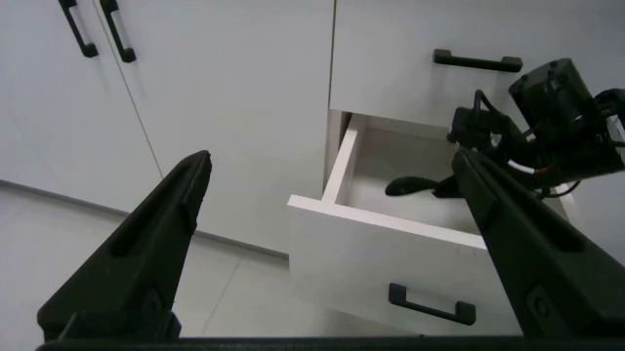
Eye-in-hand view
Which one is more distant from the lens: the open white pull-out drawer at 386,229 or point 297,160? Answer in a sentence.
Checking the open white pull-out drawer at 386,229 against point 297,160, the farther from the camera turns out to be point 297,160.
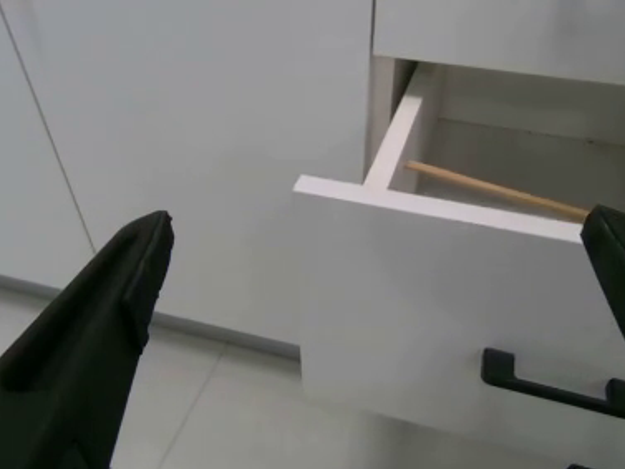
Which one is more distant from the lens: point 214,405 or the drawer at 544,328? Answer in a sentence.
Checking point 214,405 against the drawer at 544,328, the farther from the camera turns out to be point 214,405.
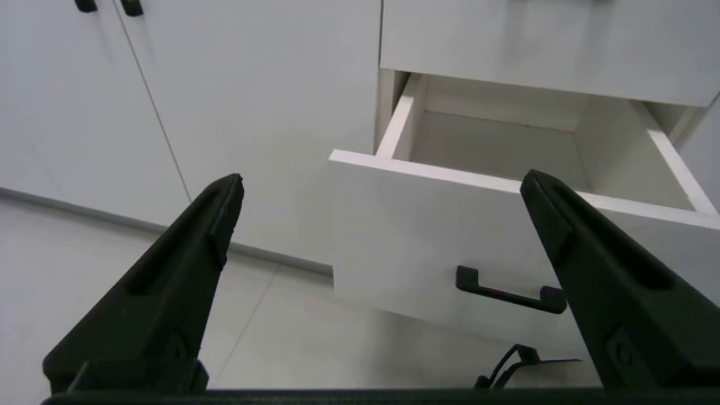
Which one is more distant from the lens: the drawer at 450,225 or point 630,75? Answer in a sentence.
Checking the drawer at 450,225 against point 630,75, the farther from the camera turns out to be point 630,75.
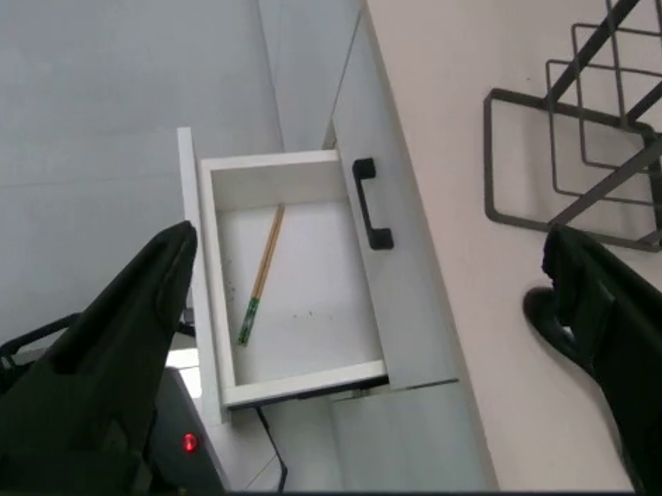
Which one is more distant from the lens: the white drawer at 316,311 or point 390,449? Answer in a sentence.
Checking the white drawer at 316,311 against point 390,449, the farther from the camera turns out to be the white drawer at 316,311.
